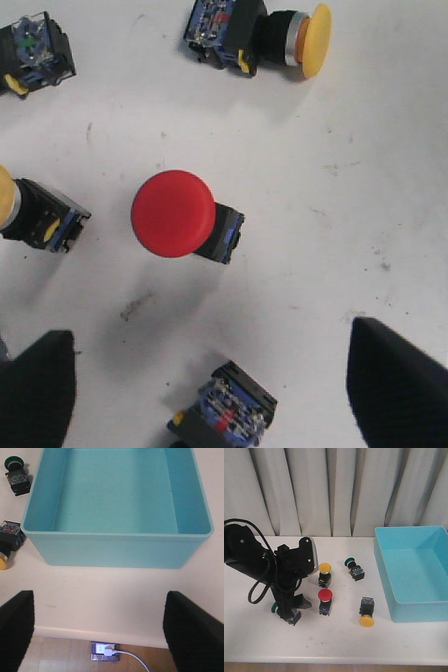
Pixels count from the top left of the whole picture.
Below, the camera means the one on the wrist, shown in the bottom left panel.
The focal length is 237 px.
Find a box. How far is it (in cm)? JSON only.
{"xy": [115, 549], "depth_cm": 32.4}
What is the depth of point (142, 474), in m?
0.482
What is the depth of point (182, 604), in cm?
9.9
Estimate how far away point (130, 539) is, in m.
0.296
